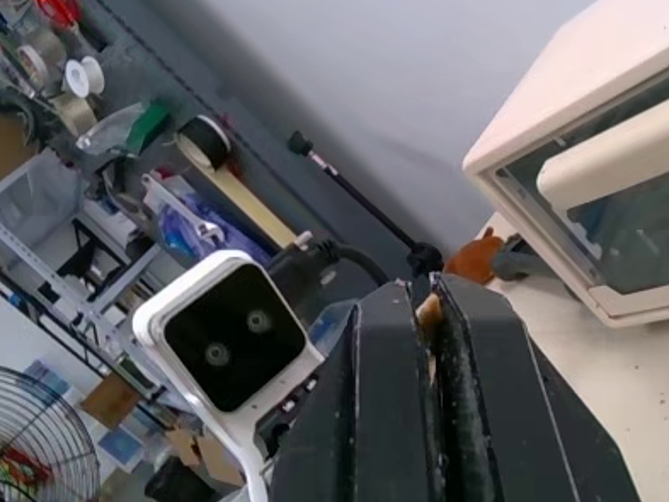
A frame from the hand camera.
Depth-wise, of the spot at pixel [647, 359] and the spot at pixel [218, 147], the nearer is the spot at pixel [647, 359].
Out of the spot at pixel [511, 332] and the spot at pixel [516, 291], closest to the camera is the spot at pixel [511, 332].
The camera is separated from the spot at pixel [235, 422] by 244 mm.
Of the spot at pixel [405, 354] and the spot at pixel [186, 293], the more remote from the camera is the spot at pixel [186, 293].
